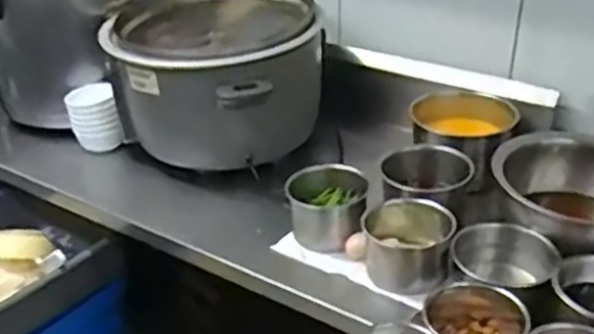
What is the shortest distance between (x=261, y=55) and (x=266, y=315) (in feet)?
2.559

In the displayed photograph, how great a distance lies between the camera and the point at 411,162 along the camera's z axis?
1.245 m

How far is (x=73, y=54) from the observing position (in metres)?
1.556

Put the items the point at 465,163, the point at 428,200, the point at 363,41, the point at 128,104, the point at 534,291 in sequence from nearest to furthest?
the point at 534,291, the point at 428,200, the point at 465,163, the point at 128,104, the point at 363,41

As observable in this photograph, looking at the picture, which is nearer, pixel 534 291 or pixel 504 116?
pixel 534 291

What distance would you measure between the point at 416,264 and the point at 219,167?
50.3 cm

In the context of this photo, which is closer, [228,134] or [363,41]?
[228,134]

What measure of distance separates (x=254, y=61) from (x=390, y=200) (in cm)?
36.8

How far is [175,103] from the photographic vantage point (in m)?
1.317

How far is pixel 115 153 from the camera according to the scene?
1.473 meters

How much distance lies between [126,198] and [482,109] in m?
0.732

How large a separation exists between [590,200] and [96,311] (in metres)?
0.998

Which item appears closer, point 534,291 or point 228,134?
point 534,291

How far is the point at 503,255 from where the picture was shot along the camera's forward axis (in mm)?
1094

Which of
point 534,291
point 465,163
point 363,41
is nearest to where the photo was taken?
point 534,291

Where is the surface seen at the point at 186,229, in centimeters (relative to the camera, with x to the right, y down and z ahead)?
(-22.7, 13.0, 146.5)

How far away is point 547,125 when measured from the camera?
51.42 inches

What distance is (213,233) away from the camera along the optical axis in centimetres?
145.0

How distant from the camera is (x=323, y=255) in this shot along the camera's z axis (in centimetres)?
115.0

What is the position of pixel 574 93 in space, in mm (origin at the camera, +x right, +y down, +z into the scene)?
(504, -131, 1322)

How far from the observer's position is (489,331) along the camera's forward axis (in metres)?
1.013

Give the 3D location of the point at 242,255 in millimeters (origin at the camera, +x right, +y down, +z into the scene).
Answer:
(-111, 183, 1446)

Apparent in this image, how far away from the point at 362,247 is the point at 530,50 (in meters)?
0.513
